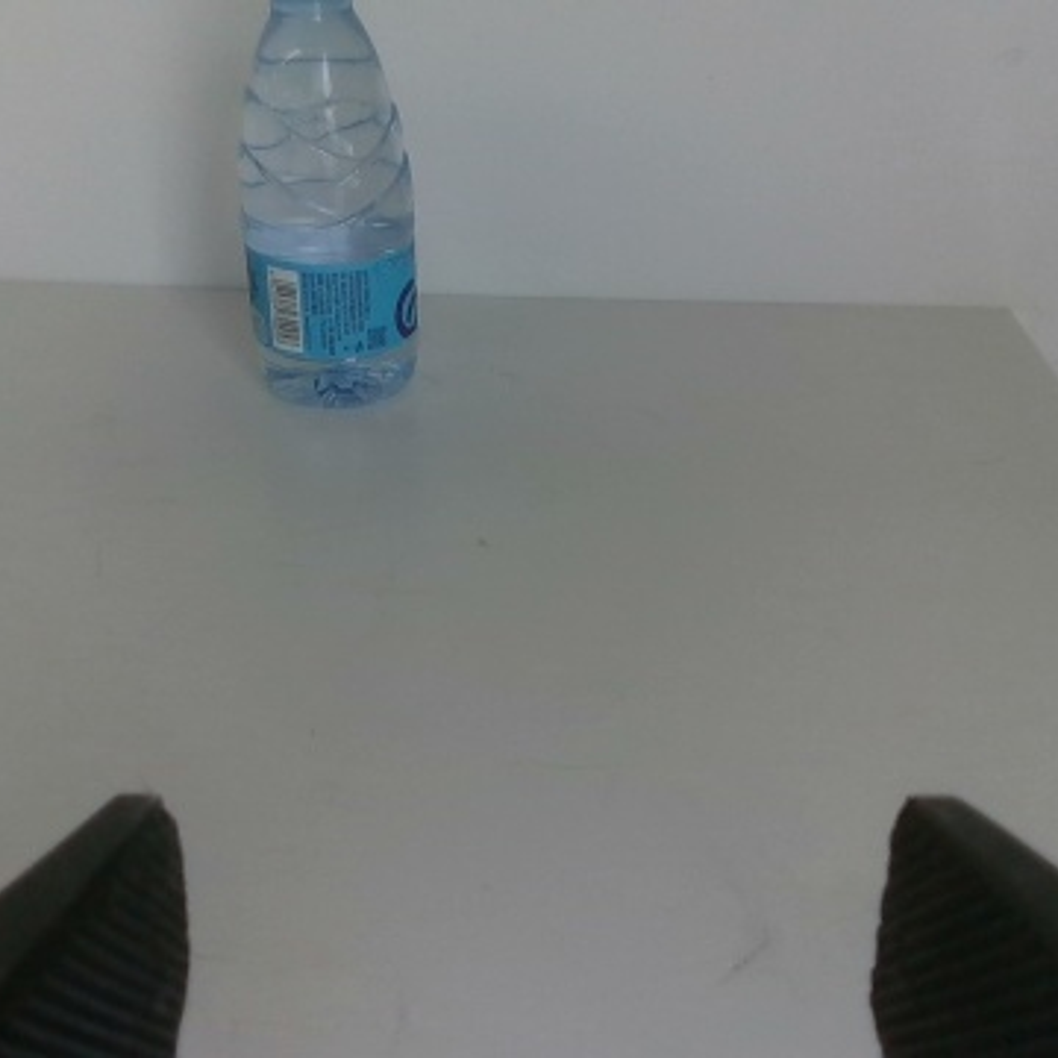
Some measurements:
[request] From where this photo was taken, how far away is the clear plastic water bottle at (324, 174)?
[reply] 0.487 m
